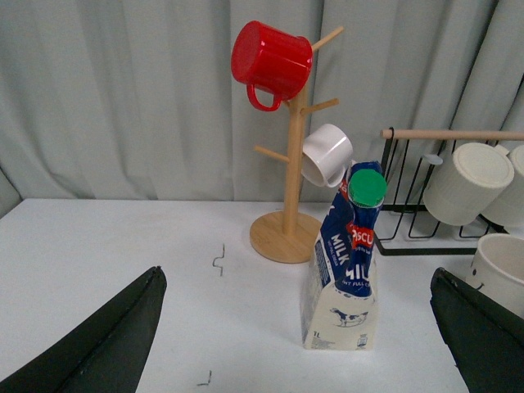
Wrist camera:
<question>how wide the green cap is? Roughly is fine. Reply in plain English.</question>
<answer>The span of the green cap from edge to edge is 1 inch.</answer>
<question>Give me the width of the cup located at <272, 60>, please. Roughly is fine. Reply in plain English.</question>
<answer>The breadth of the cup located at <272, 60> is about 4 inches.</answer>
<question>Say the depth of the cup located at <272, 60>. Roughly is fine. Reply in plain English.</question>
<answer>The distance between the lens and the cup located at <272, 60> is 14 inches.</answer>
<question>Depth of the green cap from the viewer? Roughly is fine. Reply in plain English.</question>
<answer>Along the camera's viewing axis, the green cap is 11 inches out.</answer>
